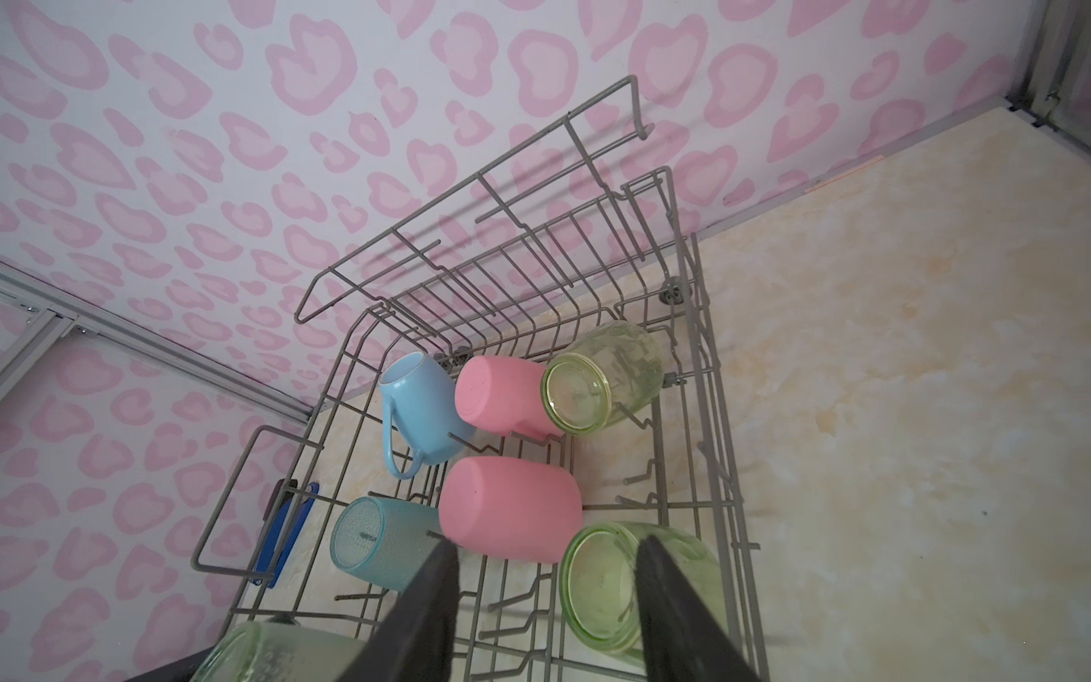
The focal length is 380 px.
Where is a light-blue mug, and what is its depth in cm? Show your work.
Pixel: (415, 382)
Edge pixels: (393, 363), (438, 463)
Size in the image = √((438 − 393)² + (463 − 363)²) = 110 px
Real size ≈ 11.7 cm
Distance from the camera = focal length × real size ÷ size in the image = 380 × 11.7 ÷ 110 = 40.4 cm
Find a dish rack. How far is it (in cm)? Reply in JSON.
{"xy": [502, 287], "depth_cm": 54.3}
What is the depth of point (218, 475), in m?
0.719
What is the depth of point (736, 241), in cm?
44.9
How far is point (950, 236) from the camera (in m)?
0.332
